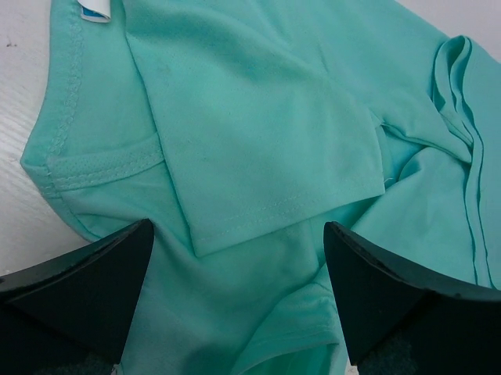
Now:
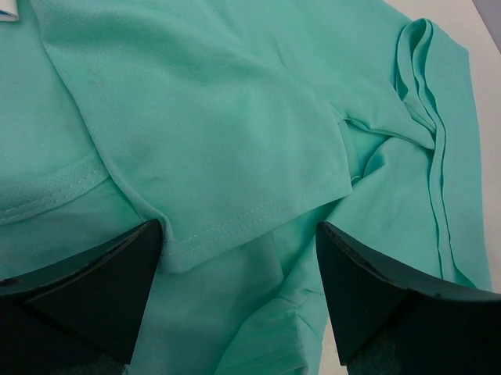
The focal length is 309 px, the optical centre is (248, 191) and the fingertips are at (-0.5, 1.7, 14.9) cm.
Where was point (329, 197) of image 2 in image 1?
[363, 194]
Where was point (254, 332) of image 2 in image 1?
[288, 311]
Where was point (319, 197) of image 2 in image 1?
[353, 193]
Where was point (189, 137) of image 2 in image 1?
[239, 126]
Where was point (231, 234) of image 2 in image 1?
[269, 218]
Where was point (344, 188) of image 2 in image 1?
[377, 188]
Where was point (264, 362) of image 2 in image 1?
[298, 337]
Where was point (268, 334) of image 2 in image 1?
[303, 315]
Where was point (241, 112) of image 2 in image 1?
[286, 109]
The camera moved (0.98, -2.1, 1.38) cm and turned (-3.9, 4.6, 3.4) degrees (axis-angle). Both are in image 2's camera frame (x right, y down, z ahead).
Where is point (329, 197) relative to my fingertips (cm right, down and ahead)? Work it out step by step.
In image 1: (363, 194)
Lens distortion: small
With the camera's turn undone = (363, 194) rotated by (3.9, -4.6, -3.4) degrees = (335, 167)
Parallax in y = 167 - 197 = -30 px
Pixels from centre = 167 - 191 = -24 px
Depth = (focal length × move down - pixels from centre × move ahead) / parallax = (309 × (-2.1) - (-24) × 1.38) / (-30) = (-648.9 - (-33.12)) / (-30) = -615.78 / (-30) = 20.5 cm
Right of the camera = (x - centre x) × depth / focal length = (329 - 248) × 20.5 / 309 = 5.4 cm
Down from the camera = (y - centre y) × depth / focal length = (197 - 191) × 20.5 / 309 = 0.4 cm
From the fingertips = (right, down, depth) - fingertips = (5.4, 0.4, 20.5) - (-0.5, 1.7, 14.9) = (5.9, -1.3, 5.6) cm
Between the fingers? no
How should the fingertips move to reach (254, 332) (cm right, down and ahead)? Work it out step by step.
In image 1: (288, 311)
Lens distortion: small
With the camera's turn undone = (288, 311) rotated by (3.9, -4.6, -3.4) degrees = (269, 285)
Parallax in y = 285 - 332 = -47 px
Pixels from centre = 285 - 191 = 94 px
Depth = (focal length × move down - pixels from centre × move ahead) / parallax = (309 × (-2.1) - 94 × 1.38) / (-47) = (-648.9 - 129.72) / (-47) = -778.62 / (-47) = 16.6 cm
Right of the camera = (x - centre x) × depth / focal length = (254 - 248) × 16.6 / 309 = 0.3 cm
Down from the camera = (y - centre y) × depth / focal length = (332 - 191) × 16.6 / 309 = 7.6 cm
From the fingertips = (right, down, depth) - fingertips = (0.3, 7.6, 16.6) - (-0.5, 1.7, 14.9) = (0.8, 5.9, 1.7) cm
Between the fingers? no
